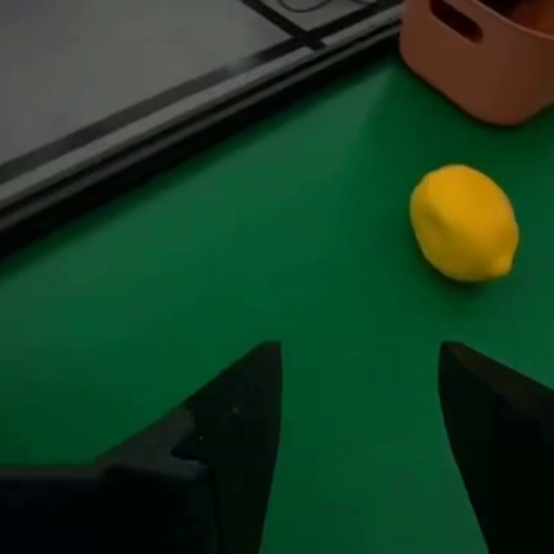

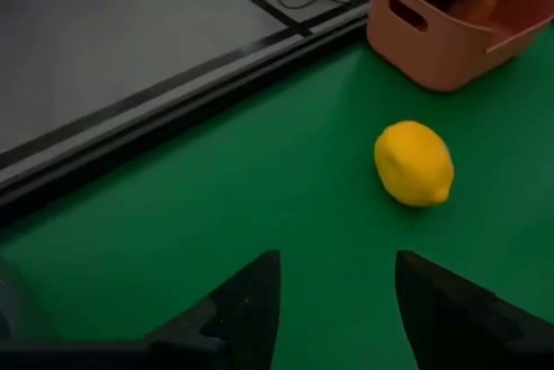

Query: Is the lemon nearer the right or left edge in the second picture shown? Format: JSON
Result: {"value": "right"}
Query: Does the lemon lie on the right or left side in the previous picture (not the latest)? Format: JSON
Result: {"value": "right"}
